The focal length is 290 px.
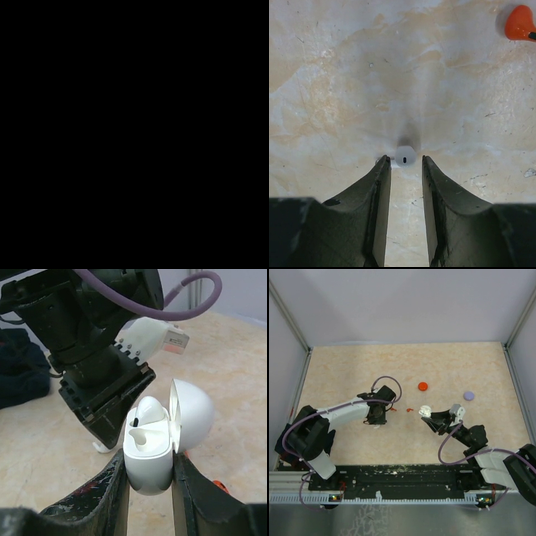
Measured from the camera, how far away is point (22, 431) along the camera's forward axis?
46.7 centimetres

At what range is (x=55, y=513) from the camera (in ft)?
0.235

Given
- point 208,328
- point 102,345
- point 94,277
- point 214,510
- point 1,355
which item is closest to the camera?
point 214,510

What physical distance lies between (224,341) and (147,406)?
589 mm

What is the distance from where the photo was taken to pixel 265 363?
561 mm

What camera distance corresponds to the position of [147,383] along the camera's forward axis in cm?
32.7

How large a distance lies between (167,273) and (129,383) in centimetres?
65.7

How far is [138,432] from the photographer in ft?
0.417

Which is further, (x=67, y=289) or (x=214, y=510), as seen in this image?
(x=67, y=289)

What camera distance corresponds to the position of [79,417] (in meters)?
0.317

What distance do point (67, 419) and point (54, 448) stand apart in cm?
6.7

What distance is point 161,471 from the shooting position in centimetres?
11.2

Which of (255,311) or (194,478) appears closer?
(194,478)

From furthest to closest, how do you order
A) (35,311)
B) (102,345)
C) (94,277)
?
(102,345), (35,311), (94,277)

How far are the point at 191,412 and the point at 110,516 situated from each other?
0.049m

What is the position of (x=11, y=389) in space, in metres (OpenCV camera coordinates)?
(-0.214, -0.022, 0.527)

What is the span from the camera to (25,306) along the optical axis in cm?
24.4

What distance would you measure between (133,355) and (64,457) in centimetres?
18.0

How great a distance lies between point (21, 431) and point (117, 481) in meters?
0.404

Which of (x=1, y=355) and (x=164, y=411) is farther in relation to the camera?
(x=1, y=355)

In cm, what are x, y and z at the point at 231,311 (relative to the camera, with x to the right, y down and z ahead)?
(28.5, -26.4, 81.8)

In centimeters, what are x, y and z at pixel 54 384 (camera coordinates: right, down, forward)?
(-15.6, -3.6, 58.3)

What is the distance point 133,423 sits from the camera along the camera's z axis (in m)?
0.132
